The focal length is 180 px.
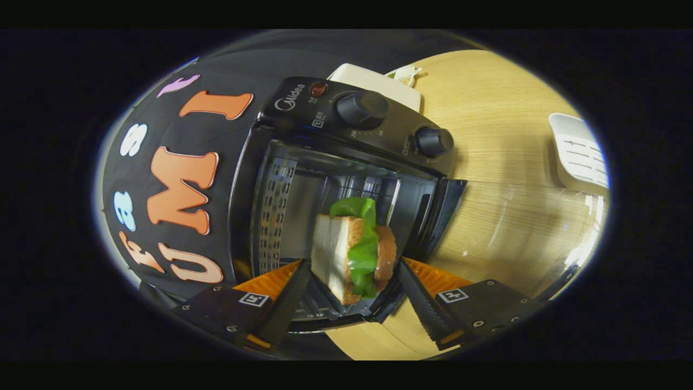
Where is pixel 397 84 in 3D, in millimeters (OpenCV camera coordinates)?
(72, -208, 210)

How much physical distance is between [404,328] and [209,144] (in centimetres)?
75.0

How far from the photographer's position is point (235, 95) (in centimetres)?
41.2

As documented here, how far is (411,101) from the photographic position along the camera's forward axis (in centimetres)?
22.3

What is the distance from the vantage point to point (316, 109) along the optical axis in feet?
0.335

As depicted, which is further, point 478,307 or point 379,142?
point 379,142

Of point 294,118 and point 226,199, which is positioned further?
point 226,199

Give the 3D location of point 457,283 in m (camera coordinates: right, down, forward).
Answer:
(0.069, 0.060, 0.088)

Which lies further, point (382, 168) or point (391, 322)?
point (391, 322)

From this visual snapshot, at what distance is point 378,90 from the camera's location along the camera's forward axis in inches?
7.88

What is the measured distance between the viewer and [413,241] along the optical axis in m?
0.173

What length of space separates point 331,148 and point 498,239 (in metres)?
0.168

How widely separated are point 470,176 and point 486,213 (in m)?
0.050

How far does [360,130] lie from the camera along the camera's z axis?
11.6 cm

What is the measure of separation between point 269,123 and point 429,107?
251 millimetres

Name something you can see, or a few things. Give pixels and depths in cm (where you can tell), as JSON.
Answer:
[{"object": "black toaster oven", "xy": [324, 116], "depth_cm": 10.5}, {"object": "wooden table", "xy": [487, 108]}, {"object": "white box", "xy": [379, 81], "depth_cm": 19.8}]

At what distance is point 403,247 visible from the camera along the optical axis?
17.9 cm

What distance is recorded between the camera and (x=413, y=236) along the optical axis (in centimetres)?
17.3
